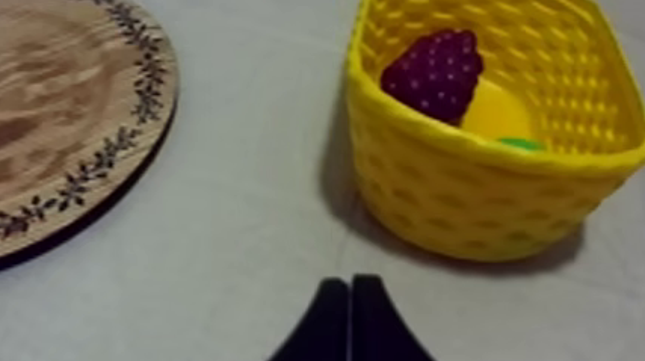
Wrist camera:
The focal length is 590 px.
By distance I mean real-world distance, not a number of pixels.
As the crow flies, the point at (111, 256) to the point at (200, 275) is 5.1cm.
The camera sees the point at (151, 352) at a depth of 26.9cm.
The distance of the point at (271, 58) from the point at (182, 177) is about 13.7cm.
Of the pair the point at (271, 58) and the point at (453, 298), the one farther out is the point at (271, 58).
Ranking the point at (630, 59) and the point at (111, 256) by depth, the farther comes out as the point at (630, 59).
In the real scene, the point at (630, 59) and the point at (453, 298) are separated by 38.1cm, point to point.
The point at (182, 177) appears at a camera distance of 34.6cm.
